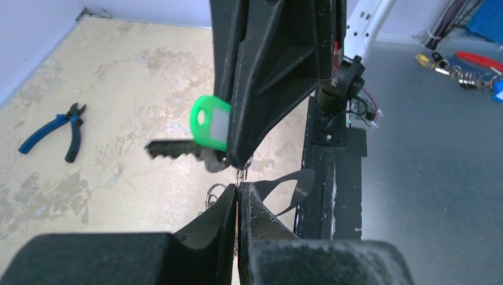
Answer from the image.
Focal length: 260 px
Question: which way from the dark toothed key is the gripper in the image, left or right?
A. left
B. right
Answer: B.

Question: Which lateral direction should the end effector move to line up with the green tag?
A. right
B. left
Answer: B.

